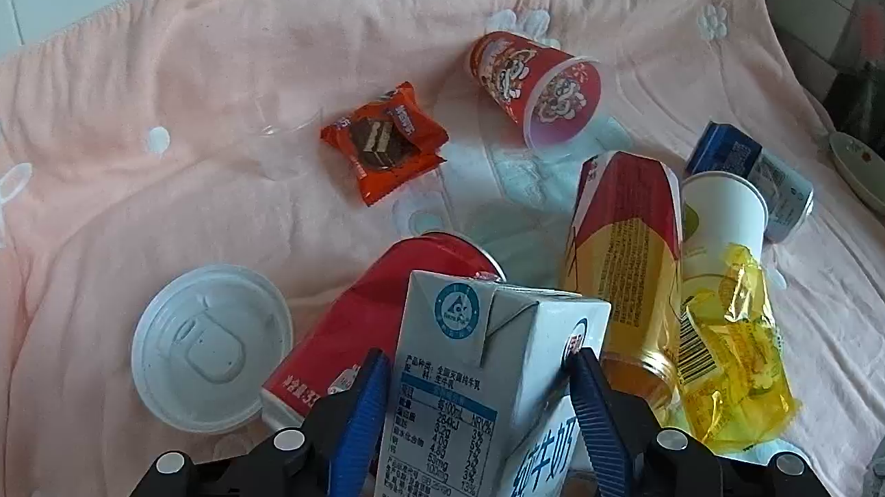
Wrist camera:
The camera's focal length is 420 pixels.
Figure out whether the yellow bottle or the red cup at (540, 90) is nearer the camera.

The yellow bottle.

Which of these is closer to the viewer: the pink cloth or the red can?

The red can.

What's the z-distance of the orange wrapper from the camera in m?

0.277 m.

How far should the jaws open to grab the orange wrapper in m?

0.063 m.

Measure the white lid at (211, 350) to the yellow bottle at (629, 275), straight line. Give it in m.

0.210 m.

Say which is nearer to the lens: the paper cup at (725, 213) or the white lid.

The white lid.

